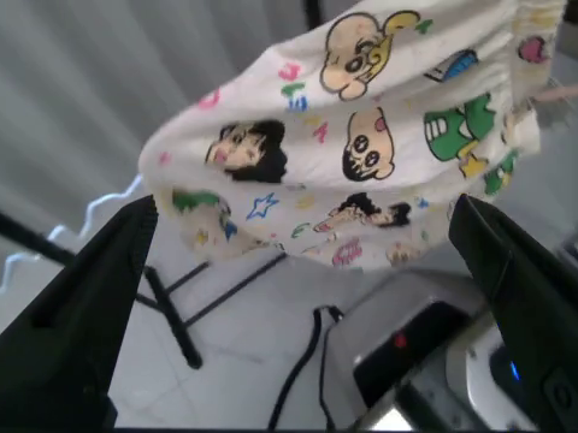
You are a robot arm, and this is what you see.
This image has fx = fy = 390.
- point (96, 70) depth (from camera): 117.0 centimetres.
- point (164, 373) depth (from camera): 118.8 centimetres.
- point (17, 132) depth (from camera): 114.9 centimetres.
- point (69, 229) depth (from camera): 144.7 centimetres.
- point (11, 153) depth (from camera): 117.6 centimetres.
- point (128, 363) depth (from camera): 122.2 centimetres.
